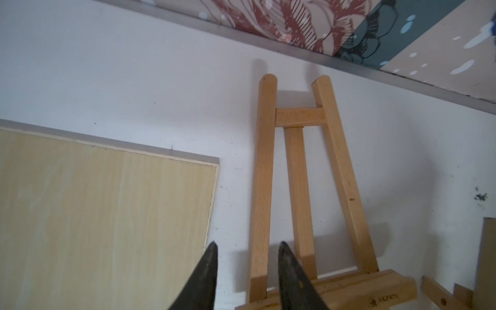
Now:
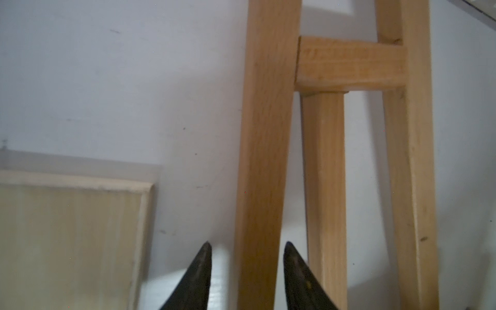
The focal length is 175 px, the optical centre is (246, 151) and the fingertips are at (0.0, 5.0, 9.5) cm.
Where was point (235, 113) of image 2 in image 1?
[252, 137]
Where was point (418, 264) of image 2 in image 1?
[351, 215]
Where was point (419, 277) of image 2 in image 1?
[354, 222]
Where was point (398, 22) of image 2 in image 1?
[320, 98]
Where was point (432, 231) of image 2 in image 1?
[356, 196]
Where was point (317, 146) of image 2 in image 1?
[290, 150]
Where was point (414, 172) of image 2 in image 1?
[339, 162]
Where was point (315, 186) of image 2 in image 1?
[291, 170]
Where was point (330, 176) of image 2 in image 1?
[297, 164]
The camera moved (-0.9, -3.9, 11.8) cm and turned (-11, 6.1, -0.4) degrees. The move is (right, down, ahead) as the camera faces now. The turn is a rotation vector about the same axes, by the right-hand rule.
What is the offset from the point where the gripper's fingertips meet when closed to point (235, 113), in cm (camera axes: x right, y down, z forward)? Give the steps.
Same point in image 1: (252, 137)
Lens distortion: small
Without the rotation = (252, 137) rotated by (11, -6.1, 0.4) degrees = (233, 102)
Disparity in y = 102 - 113 = -11 px
Pixels from centre = 102 - 151 = -49 px
Depth = (focal length * move down - pixels from centre * move ahead) / disparity = (175 * (-3.9) - (-49) * 11.8) / (-11) = (-682.5 - (-578.2)) / (-11) = -104.3 / (-11) = 9.5 cm
Right of the camera ~ -0.6 cm
Down from the camera ~ -1.9 cm
From the fingertips = (right, down, depth) - fingertips = (-0.6, -1.9, 9.5) - (0.0, 5.0, 9.5) = (-0.6, -6.9, 0.0) cm
Is that point where the fingertips would close? no
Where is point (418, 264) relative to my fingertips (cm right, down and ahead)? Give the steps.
Same point in image 1: (351, 215)
Lens distortion: small
Without the rotation = (351, 215) rotated by (11, -6.1, 0.4) degrees = (323, 177)
Disparity in x = 323 - 418 = -95 px
Pixels from centre = 323 - 246 = 77 px
Depth = (focal length * move right - pixels from centre * move ahead) / disparity = (175 * (-0.9) - 77 * 11.8) / (-95) = (-157.5 - 908.6) / (-95) = -1066.1 / (-95) = 11.2 cm
Right of the camera ~ 11.0 cm
Down from the camera ~ 6.8 cm
From the fingertips = (right, down, depth) - fingertips = (11.0, 6.8, 11.2) - (0.0, 5.0, 9.5) = (11.0, 1.8, 1.7) cm
Is that point where the fingertips would close? no
